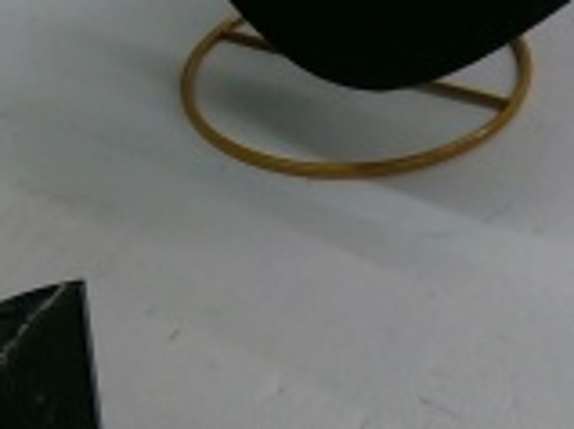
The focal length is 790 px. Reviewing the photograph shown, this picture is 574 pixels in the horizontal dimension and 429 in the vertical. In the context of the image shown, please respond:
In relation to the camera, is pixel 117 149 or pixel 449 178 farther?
pixel 117 149

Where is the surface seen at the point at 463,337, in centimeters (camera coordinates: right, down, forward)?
(5.5, 3.9, 24.1)

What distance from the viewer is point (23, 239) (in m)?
0.300

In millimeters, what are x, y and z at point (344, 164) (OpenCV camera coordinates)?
(23, -19, 307)

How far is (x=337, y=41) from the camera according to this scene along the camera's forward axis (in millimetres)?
244

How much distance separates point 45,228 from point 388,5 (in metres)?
0.157

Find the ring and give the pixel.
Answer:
[351, 102]

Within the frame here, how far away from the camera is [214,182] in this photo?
1.029 feet

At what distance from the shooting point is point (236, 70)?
0.375 meters

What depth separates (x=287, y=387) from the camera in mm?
234

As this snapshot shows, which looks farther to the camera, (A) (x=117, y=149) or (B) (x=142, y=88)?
(B) (x=142, y=88)

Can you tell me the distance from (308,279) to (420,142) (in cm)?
8.6

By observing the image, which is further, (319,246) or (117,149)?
(117,149)

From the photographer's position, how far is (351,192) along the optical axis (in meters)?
0.299

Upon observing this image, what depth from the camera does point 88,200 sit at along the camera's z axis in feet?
1.033

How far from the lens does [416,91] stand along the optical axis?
0.345m

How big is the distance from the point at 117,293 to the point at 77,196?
6.0cm

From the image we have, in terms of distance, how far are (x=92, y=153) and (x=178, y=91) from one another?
5.3 cm
